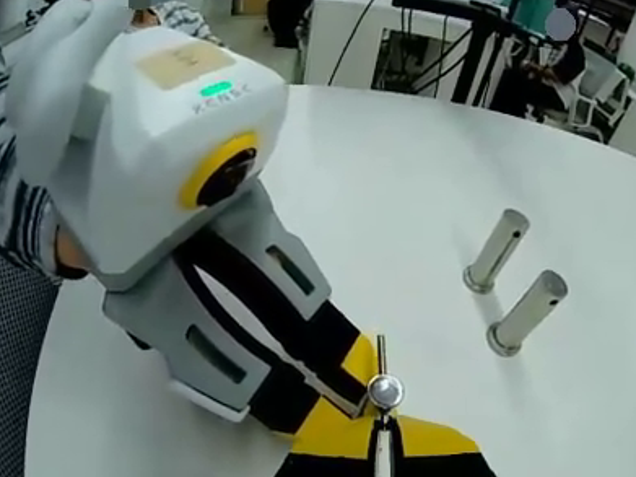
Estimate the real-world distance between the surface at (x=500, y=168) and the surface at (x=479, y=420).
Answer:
Around 30.1 cm.
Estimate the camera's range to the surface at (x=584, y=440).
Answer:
Around 14.2 cm.
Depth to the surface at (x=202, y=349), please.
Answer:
Around 11.3 cm.
